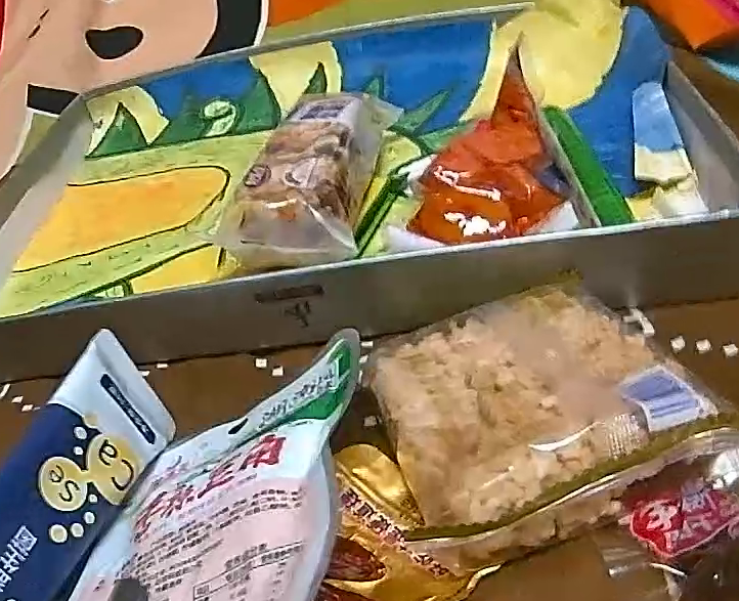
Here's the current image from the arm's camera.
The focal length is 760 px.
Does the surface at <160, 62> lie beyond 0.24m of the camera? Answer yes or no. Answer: Yes.
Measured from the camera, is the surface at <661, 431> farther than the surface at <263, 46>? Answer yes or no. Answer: No.
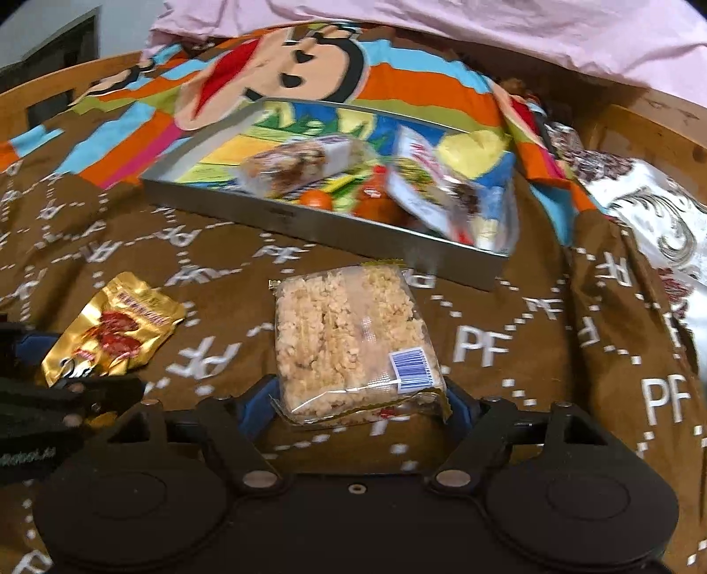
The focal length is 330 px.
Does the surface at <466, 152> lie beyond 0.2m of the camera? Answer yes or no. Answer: Yes.
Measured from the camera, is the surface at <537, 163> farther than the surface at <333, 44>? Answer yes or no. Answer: No.
